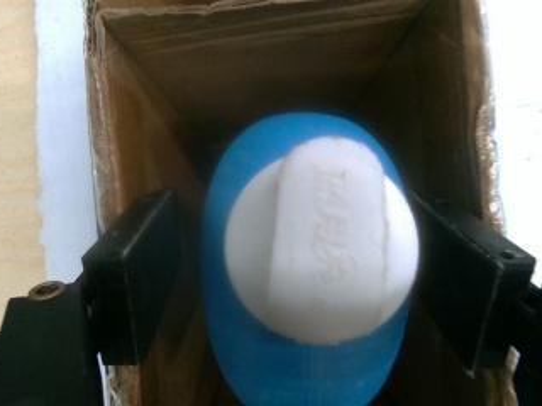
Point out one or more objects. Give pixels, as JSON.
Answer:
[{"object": "blue bottle", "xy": [309, 254]}]

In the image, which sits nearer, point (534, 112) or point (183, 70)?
point (183, 70)

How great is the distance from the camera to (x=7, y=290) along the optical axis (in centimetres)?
26.8

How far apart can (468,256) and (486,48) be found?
0.177ft

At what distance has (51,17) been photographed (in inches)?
10.74

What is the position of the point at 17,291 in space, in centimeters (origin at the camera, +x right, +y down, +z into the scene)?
(-19.2, 6.7, 26.7)

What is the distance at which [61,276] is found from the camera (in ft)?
0.867

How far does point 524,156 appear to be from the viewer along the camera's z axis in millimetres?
257

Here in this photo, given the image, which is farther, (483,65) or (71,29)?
(71,29)

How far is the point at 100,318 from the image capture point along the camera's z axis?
0.225 ft

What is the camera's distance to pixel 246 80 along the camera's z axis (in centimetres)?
14.1

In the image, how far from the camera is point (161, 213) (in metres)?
0.086

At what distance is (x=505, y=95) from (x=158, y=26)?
251 millimetres

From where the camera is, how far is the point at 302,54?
12.7 cm

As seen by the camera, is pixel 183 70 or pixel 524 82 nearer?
pixel 183 70

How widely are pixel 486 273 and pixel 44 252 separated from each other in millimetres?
290

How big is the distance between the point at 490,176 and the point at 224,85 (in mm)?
97

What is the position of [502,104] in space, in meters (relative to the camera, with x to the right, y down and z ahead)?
(0.158, -0.068, 0.259)
